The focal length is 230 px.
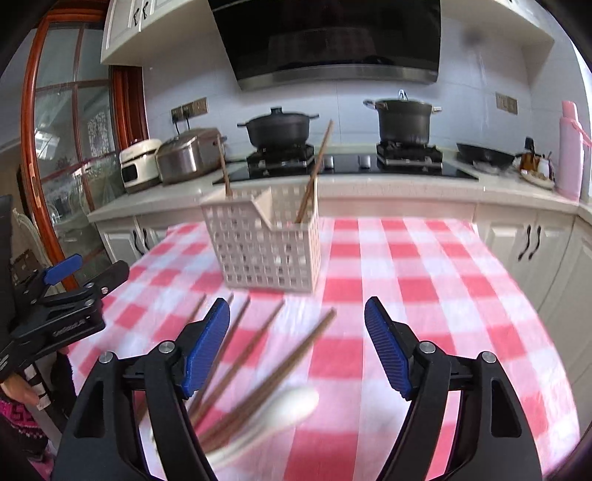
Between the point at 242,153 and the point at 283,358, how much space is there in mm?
1098

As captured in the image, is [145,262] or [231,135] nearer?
[145,262]

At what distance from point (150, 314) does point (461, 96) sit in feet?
4.641

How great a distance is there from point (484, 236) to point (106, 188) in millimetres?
1971

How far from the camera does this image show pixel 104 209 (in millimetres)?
749

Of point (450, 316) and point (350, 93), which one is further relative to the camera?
point (350, 93)

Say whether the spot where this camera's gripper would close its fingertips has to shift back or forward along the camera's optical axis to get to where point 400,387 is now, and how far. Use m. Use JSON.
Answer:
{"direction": "back", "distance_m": 0.066}

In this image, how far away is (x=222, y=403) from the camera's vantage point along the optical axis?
18.0cm

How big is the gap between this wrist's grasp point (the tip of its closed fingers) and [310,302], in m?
0.184

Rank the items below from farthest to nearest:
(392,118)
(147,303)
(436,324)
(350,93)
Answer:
(350,93) > (392,118) > (147,303) > (436,324)

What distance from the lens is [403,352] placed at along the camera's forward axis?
0.072 m

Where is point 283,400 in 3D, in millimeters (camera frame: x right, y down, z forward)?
(-13, 150, 183)

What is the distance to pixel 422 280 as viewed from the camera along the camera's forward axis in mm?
313

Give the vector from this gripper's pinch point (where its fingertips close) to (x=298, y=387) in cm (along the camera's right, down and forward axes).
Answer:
(0.0, 10.5, 6.6)

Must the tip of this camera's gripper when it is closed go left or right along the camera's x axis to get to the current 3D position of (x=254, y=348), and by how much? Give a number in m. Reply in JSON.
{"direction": "left", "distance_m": 0.051}

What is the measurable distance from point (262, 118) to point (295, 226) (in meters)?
0.595

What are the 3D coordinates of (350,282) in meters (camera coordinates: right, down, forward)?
(0.080, 0.057, 0.336)

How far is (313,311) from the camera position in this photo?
29.1 cm

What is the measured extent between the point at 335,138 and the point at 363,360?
1003 millimetres

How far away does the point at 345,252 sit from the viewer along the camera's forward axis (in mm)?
415

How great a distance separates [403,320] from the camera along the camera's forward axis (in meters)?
0.252

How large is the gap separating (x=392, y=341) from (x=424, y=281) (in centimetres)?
27.8

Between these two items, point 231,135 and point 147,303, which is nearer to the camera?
point 147,303

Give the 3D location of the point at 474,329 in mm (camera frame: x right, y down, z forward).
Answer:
(225, 108, 209)

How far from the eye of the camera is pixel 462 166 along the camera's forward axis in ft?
2.185

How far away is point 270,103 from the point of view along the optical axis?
95.5cm

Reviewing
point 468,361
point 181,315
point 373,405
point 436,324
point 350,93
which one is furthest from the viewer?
point 350,93
